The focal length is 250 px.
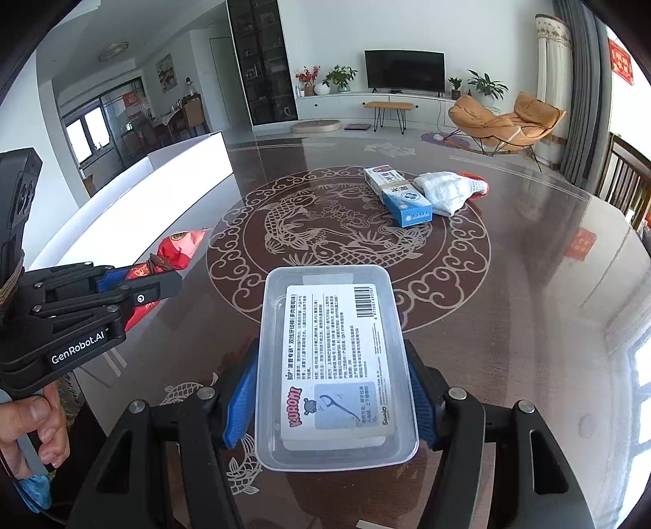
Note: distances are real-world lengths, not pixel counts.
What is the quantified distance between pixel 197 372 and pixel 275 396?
140 millimetres

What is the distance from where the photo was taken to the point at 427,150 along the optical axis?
1.509 ft

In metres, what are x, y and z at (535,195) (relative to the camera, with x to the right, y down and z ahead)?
(0.372, -0.150, 0.317)

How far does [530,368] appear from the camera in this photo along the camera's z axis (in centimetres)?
14.5

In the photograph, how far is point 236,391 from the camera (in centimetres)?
7.7

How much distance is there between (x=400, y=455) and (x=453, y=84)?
10.154ft

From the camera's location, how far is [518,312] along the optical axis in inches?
7.18

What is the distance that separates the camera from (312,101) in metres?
2.571

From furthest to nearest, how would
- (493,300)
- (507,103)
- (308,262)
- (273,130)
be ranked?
(273,130) → (507,103) → (308,262) → (493,300)

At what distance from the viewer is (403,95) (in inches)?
81.75

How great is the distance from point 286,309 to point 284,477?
0.390 ft

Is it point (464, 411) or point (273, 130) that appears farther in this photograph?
point (273, 130)

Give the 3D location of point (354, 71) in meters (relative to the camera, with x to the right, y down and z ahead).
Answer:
(0.299, -2.448, 2.202)

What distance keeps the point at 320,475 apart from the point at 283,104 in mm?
3691

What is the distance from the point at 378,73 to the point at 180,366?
317.2cm

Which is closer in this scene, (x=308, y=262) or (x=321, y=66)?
(x=308, y=262)

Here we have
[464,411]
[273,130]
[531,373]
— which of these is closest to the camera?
[464,411]

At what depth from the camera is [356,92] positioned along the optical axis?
7.663ft

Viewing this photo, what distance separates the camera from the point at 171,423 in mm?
61

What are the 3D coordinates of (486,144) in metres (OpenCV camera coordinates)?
(1.090, -0.925, 1.290)

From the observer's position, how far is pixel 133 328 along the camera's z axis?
0.224m

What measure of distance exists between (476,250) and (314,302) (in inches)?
8.58

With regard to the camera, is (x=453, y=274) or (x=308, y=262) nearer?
(x=453, y=274)
